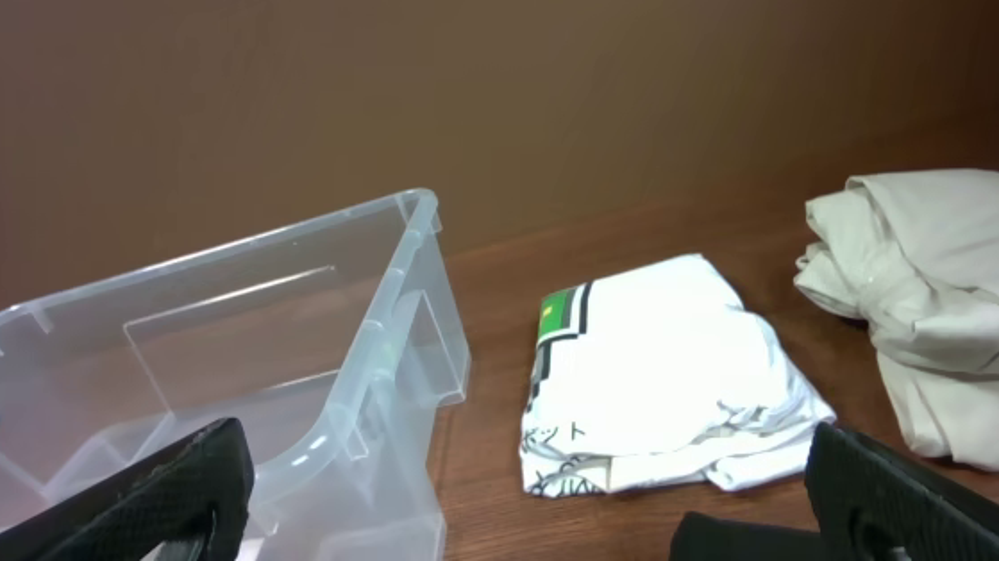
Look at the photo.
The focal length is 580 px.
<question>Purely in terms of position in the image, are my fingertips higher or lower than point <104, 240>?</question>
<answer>The fingertips are lower in the image.</answer>
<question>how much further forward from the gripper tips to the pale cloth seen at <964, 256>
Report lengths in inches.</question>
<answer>Close to 7.9 inches.</answer>
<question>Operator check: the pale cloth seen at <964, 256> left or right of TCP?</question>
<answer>Right, judging by the image.</answer>
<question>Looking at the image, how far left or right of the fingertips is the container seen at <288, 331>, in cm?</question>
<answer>Looks like 21.0 centimeters to the left.</answer>
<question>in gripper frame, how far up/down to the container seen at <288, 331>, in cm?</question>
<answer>The TCP, moving up or down in the end effector's frame to center on the container seen at <288, 331>, needs to go 19.4 centimeters down.</answer>
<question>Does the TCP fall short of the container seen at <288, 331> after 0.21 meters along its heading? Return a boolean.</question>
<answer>True</answer>
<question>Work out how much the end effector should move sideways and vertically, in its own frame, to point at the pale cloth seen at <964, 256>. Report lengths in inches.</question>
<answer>The gripper should go 8.7 inches to the right and 2.5 inches down.</answer>
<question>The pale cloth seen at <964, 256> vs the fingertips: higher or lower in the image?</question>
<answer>The pale cloth seen at <964, 256> is higher in the image.</answer>
